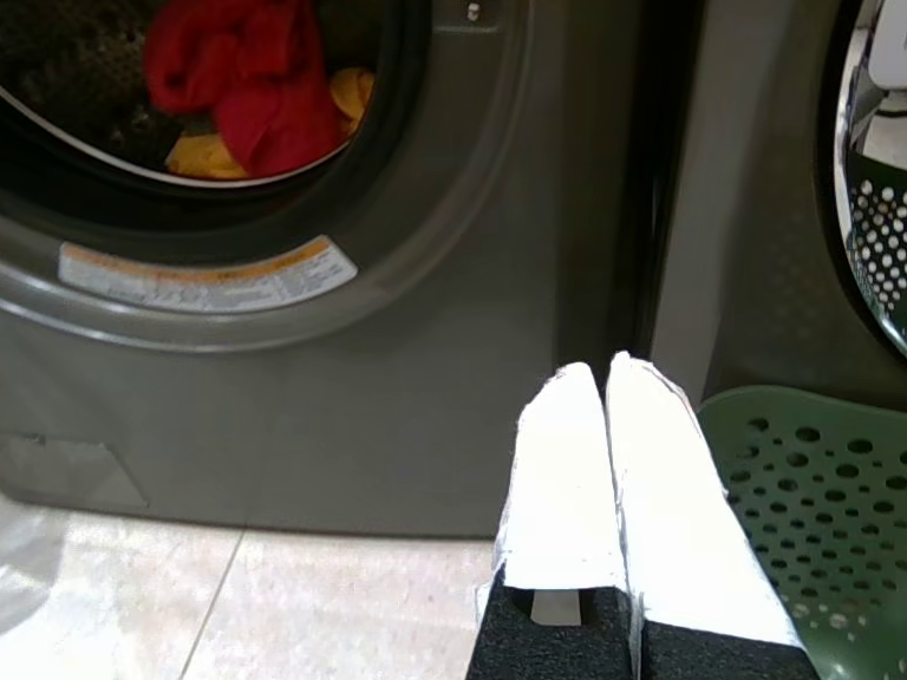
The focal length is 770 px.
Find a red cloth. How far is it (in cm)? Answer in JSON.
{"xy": [234, 63], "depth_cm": 66.4}
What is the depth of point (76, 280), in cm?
60.9
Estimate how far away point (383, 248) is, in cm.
56.3
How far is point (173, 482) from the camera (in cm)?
76.6
